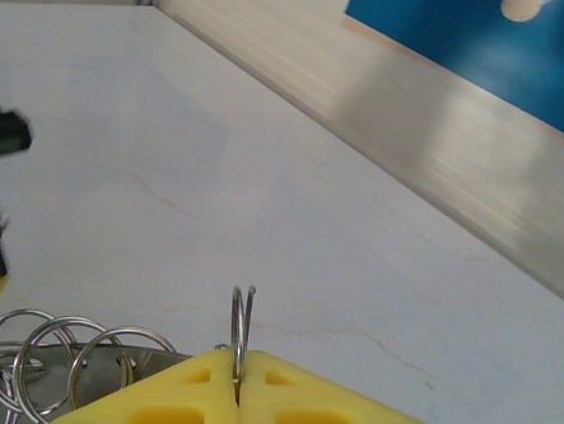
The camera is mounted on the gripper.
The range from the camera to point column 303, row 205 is fifty centimetres.
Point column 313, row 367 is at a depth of thirty-four centimetres.
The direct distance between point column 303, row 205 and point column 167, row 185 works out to thirteen centimetres.
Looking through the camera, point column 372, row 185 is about fifty-seven centimetres away.
